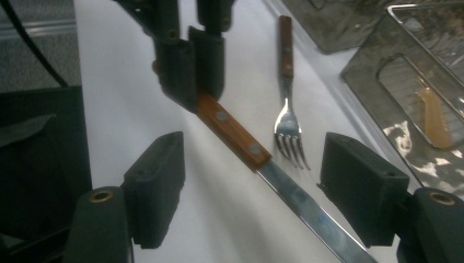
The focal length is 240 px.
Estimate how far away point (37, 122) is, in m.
0.26
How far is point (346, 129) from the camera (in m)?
0.22
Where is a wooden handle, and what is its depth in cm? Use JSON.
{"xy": [215, 116], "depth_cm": 13.7}
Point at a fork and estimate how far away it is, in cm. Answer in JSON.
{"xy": [287, 129], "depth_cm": 20.8}
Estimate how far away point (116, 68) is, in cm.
21.1
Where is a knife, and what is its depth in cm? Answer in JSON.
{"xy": [348, 250], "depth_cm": 8.1}
